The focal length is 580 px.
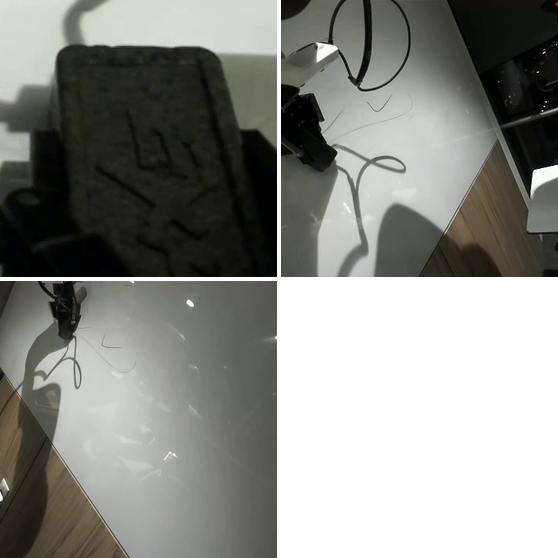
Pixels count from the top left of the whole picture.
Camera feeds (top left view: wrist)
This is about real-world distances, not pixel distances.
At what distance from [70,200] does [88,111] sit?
28 millimetres

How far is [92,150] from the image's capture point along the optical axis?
5.89 inches

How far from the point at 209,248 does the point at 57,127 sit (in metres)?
0.05

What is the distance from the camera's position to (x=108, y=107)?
0.16 metres

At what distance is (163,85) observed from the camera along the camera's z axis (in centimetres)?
16.8

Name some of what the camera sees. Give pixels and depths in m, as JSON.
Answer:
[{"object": "eraser", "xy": [144, 92], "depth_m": 0.165}]

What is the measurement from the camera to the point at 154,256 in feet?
0.45

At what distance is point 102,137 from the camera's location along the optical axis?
153mm

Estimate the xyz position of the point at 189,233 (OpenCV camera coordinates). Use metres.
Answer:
(0.011, 0.022, 0.140)

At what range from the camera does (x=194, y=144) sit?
15.7cm

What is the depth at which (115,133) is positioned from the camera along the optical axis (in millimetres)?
154

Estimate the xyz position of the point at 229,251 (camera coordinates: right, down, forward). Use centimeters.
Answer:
(2.0, 2.5, 13.9)

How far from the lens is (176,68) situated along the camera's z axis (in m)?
0.17
